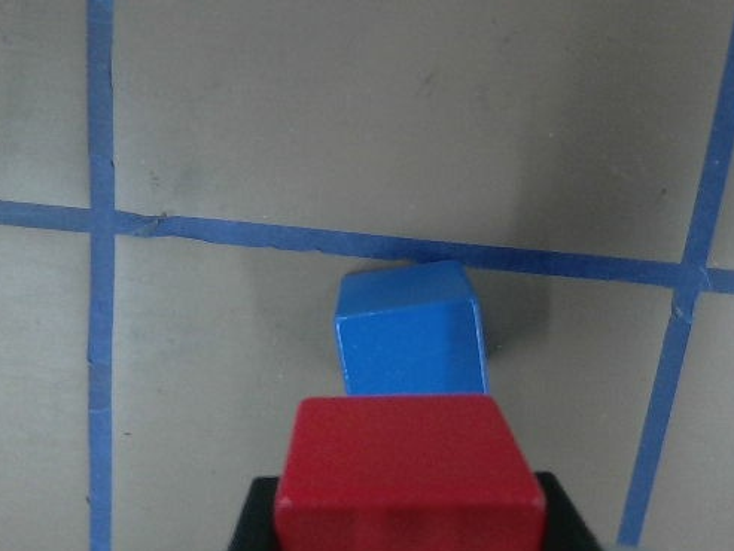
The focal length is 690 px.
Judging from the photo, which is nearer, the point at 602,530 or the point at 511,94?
the point at 511,94

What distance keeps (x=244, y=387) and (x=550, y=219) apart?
0.471 ft

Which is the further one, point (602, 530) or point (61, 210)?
point (602, 530)

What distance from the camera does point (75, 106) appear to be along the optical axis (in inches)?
10.30

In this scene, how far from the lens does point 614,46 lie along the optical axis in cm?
25.4

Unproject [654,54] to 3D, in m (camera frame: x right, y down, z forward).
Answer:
(0.105, -0.081, 0.255)

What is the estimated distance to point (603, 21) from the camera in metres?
0.25

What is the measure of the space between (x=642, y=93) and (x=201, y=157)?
0.552ft

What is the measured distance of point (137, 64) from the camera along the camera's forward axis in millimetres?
257

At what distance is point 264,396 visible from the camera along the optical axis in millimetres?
296

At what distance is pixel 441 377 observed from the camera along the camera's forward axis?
23.8cm

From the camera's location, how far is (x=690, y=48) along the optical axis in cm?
25.4

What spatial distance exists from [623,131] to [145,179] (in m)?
0.18

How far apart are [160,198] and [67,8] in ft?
0.25

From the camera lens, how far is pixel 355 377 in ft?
0.78

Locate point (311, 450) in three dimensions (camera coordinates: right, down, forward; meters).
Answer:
(-0.012, 0.037, 0.148)

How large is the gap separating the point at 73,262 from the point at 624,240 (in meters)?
0.22

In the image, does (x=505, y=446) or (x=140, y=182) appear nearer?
(x=505, y=446)

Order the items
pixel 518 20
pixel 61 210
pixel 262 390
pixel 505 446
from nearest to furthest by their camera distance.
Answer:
pixel 505 446 → pixel 518 20 → pixel 61 210 → pixel 262 390

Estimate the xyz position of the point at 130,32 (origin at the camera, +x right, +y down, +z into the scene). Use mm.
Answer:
(-88, -91, 254)

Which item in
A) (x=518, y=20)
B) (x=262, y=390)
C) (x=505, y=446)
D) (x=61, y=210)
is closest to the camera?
(x=505, y=446)

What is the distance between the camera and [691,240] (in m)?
0.28

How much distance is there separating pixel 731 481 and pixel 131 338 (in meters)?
0.27
